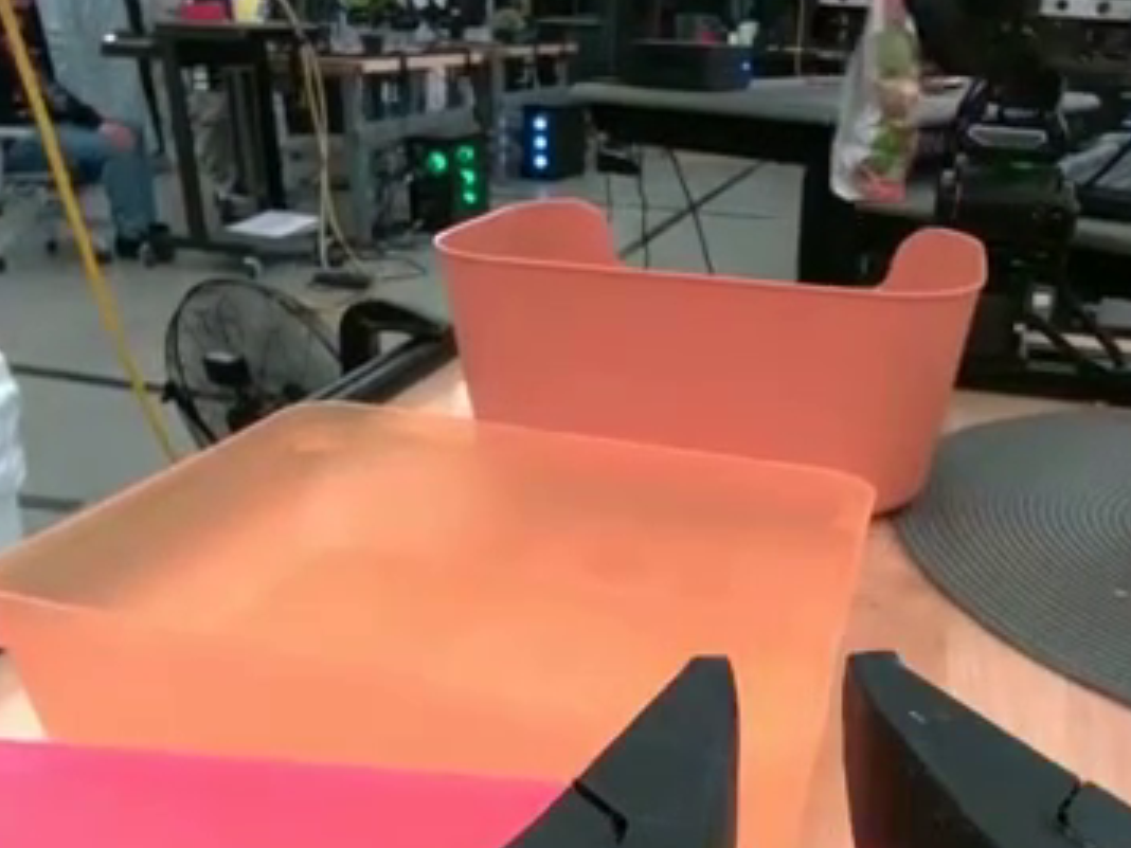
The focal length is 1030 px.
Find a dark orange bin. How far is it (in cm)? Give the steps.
Location: (710, 338)
Edge pixels: (454, 333), (954, 374)
Size in the image = sqrt((954 - 454)^2 + (374 - 333)^2) = 502 px
True size: about 24.5 cm
Depth = focal length * true size / size in the image = 1030 * 24.5 / 502 = 50.3 cm
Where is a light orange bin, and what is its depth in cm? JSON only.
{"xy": [424, 589], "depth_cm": 43.8}
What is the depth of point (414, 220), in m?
4.874
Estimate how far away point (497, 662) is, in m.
0.391
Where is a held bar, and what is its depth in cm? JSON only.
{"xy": [884, 100], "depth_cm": 50.0}
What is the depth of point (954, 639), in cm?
41.9
